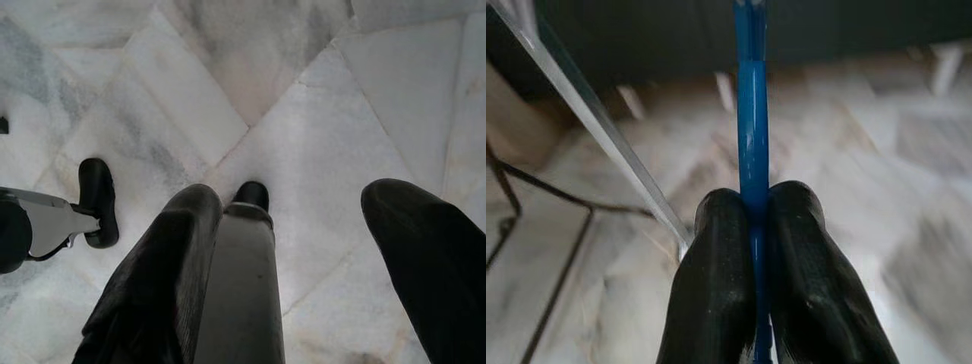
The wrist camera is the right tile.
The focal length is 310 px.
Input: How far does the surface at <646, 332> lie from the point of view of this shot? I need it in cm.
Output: Around 75.7cm.
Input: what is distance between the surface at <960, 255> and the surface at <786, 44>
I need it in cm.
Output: Roughly 70.1cm in a straight line.
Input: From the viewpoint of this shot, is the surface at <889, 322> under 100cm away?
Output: yes
